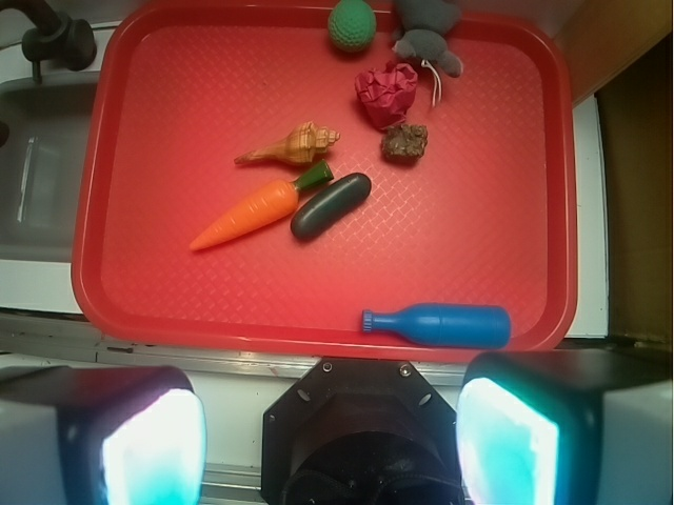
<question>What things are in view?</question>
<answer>A tray holding a carrot, a dark green pickle-like object, a shell, a bottle, a textured ball, a grey plush toy, a crumpled reddish-pink item and a small brown lump, with part of a sink and a gripper around it.</answer>
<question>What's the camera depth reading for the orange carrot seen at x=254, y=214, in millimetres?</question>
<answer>The orange carrot seen at x=254, y=214 is at a depth of 266 mm.</answer>
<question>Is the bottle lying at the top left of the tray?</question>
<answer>No, the bottle is lying at the bottom right of the tray.</answer>
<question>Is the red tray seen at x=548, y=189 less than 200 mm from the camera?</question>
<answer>No</answer>
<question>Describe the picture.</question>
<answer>A robot gripper's camera looks down at a tray of assorted small objects, with part of a grey sink and a tap at the left.</answer>
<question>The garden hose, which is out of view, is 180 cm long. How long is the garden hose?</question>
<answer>The garden hose is 180 cm long.</answer>
